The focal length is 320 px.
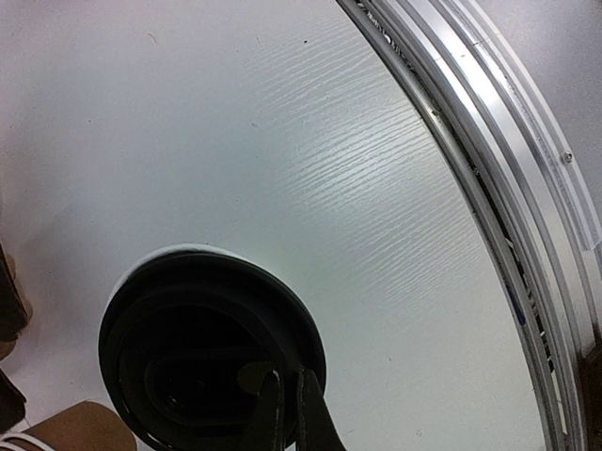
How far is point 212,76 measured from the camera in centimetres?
21.6

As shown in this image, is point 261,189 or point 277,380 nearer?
point 277,380

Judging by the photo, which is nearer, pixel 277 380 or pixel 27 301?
pixel 277 380

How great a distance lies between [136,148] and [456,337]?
0.274 m

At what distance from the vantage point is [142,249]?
0.682 feet

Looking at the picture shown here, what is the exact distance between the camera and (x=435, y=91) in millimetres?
216

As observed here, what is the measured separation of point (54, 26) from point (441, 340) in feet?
1.474

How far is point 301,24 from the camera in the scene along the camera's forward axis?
0.219 meters

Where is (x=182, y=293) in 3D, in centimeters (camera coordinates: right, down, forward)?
(-3.4, 2.3, 9.3)

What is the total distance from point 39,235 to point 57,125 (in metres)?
0.094

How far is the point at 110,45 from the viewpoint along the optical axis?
217 mm

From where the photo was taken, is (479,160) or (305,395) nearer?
(305,395)

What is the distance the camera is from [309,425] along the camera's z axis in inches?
2.49

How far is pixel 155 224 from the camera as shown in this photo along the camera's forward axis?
0.209 metres

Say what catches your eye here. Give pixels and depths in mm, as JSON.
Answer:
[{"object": "black lid", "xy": [189, 349], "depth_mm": 96}, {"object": "aluminium rail", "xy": [508, 160], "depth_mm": 204}]

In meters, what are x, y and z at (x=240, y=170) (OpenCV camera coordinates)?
(-0.035, -0.033, 0.212)

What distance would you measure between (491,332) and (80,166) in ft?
1.135

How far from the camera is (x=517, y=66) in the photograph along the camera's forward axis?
0.681ft
